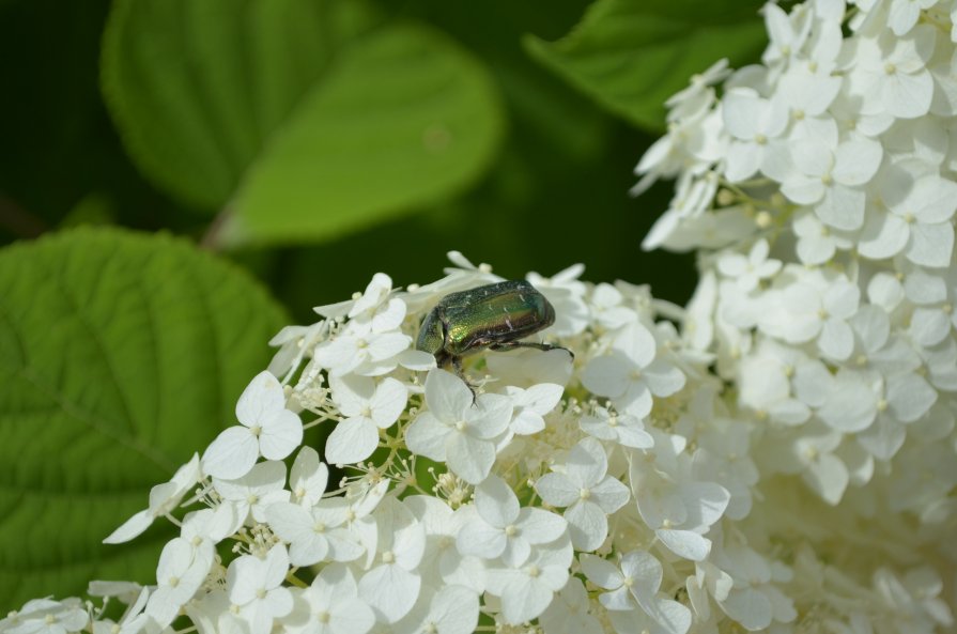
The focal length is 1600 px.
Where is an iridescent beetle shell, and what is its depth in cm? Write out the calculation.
Location: (484, 321)
Opposite edges: (416, 340), (551, 305)
Apparent span = √((551 − 416)² + (340 − 305)²) = 139 px
Physical span ≈ 1.6 cm
Distance = focal length × physical span ÷ apparent span = 1600 × 1.6 ÷ 139 = 18.4 cm
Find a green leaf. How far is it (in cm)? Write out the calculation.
Location: (373, 140)
Opposite edges: (226, 238), (480, 70)
Apparent span = √((480 − 226)² + (238 − 70)²) = 305 px
Physical span ≈ 5.1 cm
Distance = focal length × physical span ÷ apparent span = 1600 × 5.1 ÷ 305 = 26.8 cm
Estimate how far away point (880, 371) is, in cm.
19.7
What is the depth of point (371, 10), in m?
0.278
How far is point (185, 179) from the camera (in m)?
0.269
